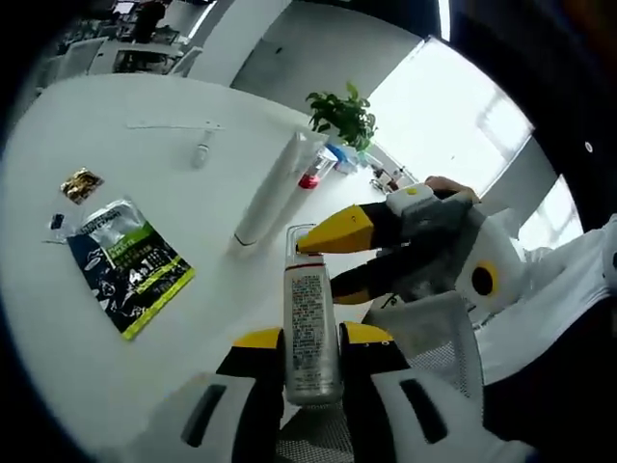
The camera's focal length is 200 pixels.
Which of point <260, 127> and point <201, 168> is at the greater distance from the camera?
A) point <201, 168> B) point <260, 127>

B) point <260, 127>

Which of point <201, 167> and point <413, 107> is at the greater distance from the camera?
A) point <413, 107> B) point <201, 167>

A) point <413, 107>

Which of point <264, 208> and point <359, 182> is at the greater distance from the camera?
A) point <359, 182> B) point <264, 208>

A) point <359, 182>

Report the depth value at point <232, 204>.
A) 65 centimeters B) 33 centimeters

B) 33 centimeters

